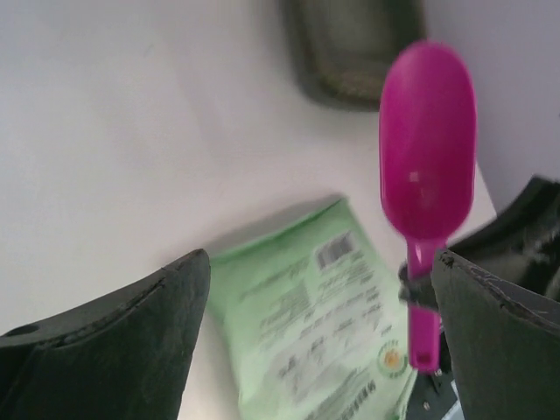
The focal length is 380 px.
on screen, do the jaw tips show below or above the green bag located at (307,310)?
Above.
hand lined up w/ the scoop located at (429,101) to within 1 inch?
No.
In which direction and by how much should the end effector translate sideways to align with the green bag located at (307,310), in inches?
left: 0.7
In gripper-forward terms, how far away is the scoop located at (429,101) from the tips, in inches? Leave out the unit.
4.0
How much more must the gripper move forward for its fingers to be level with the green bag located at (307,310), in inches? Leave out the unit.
4.5
